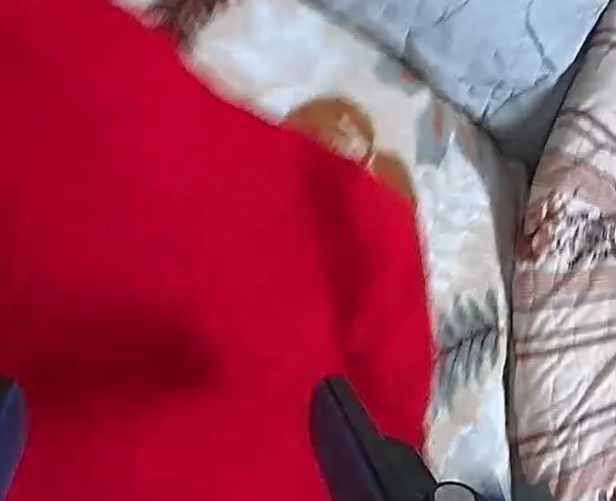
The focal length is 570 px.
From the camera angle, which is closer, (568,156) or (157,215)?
(157,215)

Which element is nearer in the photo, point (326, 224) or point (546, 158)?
point (326, 224)

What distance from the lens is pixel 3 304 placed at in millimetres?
154

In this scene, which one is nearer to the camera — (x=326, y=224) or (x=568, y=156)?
(x=326, y=224)

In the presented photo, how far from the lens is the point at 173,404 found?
0.18 m

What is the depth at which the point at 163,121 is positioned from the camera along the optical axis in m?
0.20

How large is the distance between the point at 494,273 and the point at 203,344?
28.8 cm

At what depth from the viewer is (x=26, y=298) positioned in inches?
6.21

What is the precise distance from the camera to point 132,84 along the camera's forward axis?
193 millimetres

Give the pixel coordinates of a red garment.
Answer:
(178,236)

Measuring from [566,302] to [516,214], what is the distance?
0.09 m

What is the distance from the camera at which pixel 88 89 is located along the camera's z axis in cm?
18.1

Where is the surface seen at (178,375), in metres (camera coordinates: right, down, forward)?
(-0.042, 0.042, 0.182)

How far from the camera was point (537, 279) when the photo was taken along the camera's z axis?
428 mm

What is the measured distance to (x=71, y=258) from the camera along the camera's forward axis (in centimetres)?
16.7

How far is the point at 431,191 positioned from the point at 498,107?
12.2 cm

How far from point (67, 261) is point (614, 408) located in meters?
0.45

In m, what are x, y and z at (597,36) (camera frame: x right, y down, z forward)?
(0.253, -0.171, 0.410)
